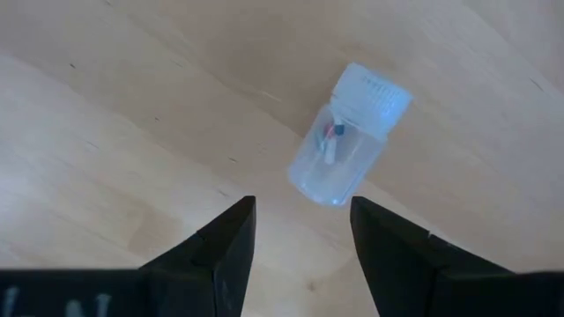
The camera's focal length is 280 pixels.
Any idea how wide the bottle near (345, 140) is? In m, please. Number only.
0.039
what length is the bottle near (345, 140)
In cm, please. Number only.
7.6
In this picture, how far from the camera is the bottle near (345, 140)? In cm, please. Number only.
14.9
